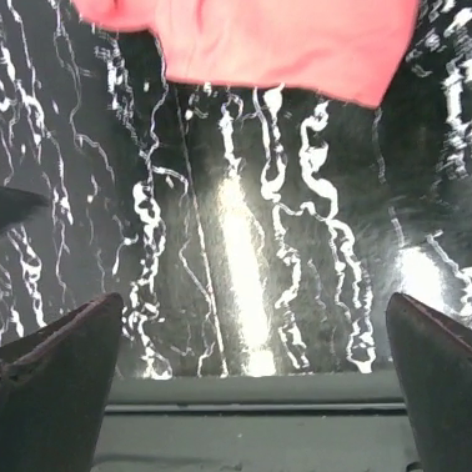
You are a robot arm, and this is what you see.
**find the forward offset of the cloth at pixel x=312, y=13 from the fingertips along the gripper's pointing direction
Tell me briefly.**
29.7 cm along the approach axis.

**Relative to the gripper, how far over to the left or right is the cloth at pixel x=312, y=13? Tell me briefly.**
From here, 4.5 cm to the right.

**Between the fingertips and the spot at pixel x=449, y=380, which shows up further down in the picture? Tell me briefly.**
In the picture, the spot at pixel x=449, y=380 appears further down.

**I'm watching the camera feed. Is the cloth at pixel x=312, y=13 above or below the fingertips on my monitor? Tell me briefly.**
In the photo, the cloth at pixel x=312, y=13 is above the fingertips.

